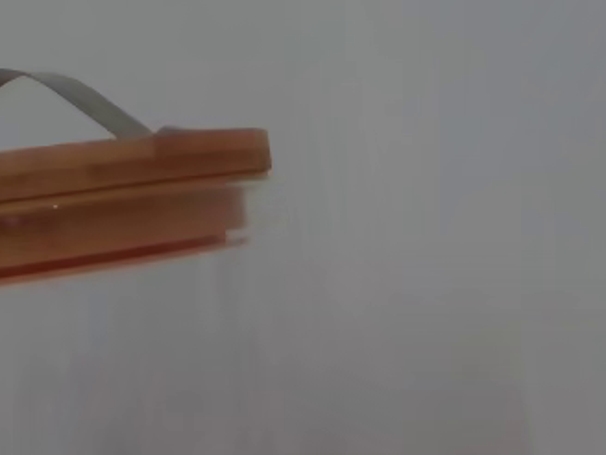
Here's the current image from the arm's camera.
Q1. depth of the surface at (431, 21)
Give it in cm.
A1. 44.3

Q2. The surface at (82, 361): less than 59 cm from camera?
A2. Yep.

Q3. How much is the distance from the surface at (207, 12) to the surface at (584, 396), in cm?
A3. 23.1

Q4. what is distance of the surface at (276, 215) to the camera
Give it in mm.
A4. 489

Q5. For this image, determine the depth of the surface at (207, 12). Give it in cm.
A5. 50.0

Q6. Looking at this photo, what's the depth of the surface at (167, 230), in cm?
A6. 30.7

